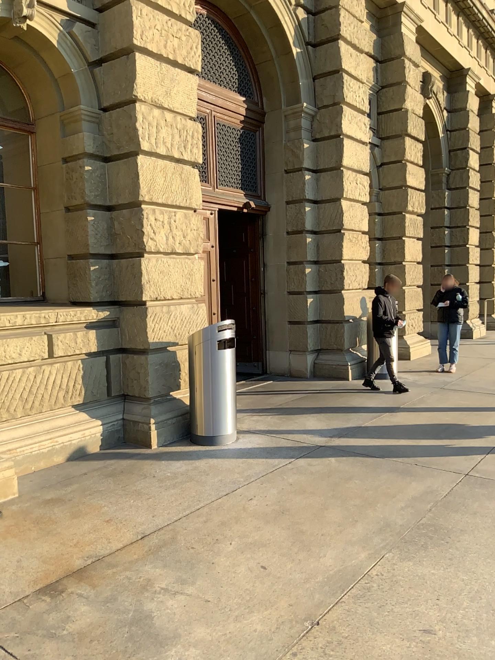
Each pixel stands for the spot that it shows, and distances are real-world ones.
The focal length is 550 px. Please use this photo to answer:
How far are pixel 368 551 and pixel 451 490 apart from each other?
121 centimetres

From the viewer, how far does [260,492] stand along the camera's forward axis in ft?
14.0

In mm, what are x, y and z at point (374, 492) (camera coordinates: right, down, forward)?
(976, 1300, 4195)

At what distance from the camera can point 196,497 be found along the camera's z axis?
4199 mm

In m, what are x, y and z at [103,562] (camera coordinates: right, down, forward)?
(-0.85, 1.42, 3.24)

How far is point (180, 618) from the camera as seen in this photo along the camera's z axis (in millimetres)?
2686

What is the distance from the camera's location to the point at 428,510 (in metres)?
3.84

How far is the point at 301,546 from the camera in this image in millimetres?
3379

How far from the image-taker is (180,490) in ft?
14.3

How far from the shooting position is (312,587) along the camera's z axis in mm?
2924

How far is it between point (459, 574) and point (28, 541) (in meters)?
2.64

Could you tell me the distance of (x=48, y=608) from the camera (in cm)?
281

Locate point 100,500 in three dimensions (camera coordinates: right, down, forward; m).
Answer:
(-1.11, 1.35, 4.17)

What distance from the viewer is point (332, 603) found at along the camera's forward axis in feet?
9.15
